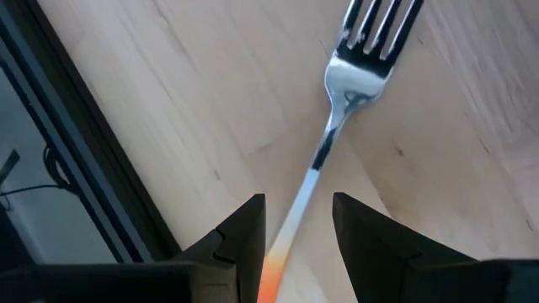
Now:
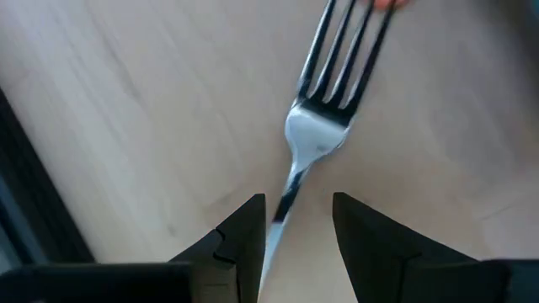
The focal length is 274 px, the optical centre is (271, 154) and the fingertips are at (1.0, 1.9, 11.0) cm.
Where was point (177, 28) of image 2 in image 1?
out of view
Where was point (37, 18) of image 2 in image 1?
out of view
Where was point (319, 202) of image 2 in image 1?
[354, 152]
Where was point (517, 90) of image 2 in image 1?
out of view
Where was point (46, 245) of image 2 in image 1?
[116, 188]
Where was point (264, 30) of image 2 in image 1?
out of view
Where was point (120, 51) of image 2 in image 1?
[167, 10]
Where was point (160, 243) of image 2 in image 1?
[208, 187]
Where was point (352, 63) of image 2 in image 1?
[395, 10]
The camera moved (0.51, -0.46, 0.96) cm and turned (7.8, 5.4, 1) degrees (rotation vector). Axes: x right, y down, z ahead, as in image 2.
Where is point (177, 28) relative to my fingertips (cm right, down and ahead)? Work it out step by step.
Match in image 1: out of view, so can't triangulate
Estimated depth ≈ 11.4 cm
Right of the camera = (x − centre x) × depth / focal length = (177 − 271) × 11.4 / 274 = -3.9 cm
Down from the camera = (y − centre y) × depth / focal length = (28 − 154) × 11.4 / 274 = -5.2 cm
Offset = (right, down, depth) − fingertips = (-3.9, -5.2, 11.4) − (1.0, 1.9, 11.0) = (-4.9, -7.1, 0.4) cm
Would the fingertips close on that exact spot? no
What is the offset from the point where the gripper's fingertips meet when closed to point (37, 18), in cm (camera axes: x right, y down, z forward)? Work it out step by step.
Match in image 1: out of view, so can't triangulate
Estimated depth ≈ 12.5 cm
Right of the camera ≈ -10.8 cm
Down from the camera ≈ -6.3 cm
Offset = (right, down, depth) − fingertips = (-10.8, -6.3, 12.5) − (1.0, 1.9, 11.0) = (-11.8, -8.2, 1.5) cm
Would the fingertips close on that exact spot? no
